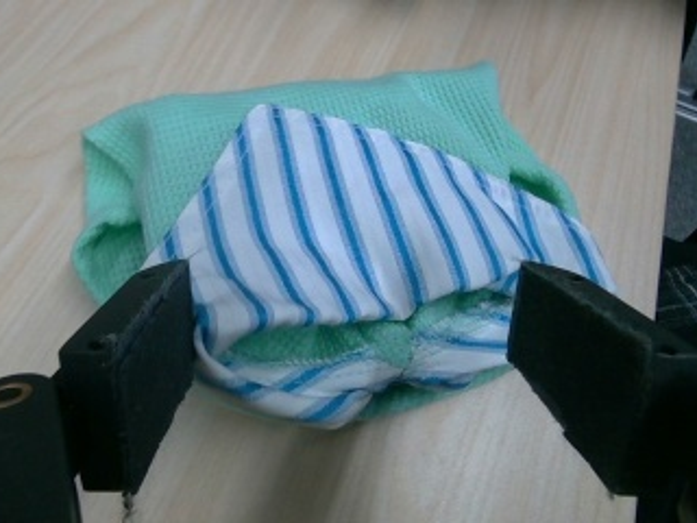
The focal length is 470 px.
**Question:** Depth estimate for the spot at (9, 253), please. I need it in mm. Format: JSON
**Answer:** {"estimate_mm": 157}

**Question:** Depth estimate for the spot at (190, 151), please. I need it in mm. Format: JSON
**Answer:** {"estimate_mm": 165}

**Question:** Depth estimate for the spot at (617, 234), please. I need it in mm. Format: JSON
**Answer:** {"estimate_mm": 203}

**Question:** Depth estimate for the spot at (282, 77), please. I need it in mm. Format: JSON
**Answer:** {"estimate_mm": 207}

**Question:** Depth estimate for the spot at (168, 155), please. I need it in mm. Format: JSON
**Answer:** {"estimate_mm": 163}

